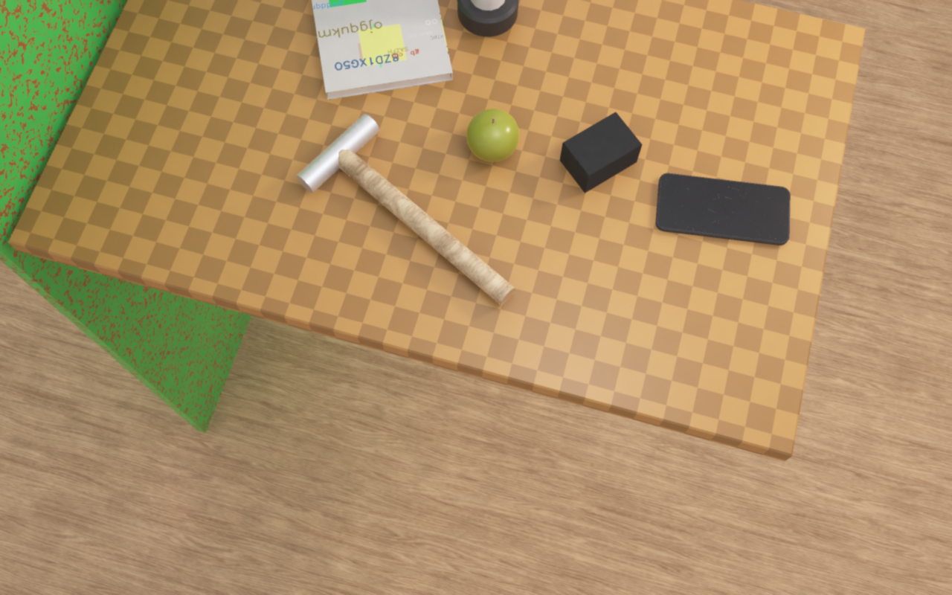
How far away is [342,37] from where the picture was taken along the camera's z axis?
1204mm

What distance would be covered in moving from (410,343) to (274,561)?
0.996 meters

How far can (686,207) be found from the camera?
44.53 inches

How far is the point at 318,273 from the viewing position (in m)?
1.110

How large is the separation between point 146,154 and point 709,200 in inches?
26.01

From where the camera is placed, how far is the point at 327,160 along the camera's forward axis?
1132 millimetres

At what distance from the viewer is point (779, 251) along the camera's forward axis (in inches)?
44.11

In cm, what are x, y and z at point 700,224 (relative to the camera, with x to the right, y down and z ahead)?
(25.6, -8.3, 112.3)

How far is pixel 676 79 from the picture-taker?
1202 millimetres

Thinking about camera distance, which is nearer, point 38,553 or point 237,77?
point 237,77

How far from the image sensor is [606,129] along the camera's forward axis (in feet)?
3.696

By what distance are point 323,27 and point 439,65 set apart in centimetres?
15.2

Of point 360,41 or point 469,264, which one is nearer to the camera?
point 469,264

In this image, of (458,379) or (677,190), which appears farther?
(458,379)

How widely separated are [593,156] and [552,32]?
0.207 meters

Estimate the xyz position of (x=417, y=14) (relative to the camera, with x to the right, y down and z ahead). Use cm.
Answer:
(-7.2, -34.9, 121.6)

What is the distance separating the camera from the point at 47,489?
76.92 inches
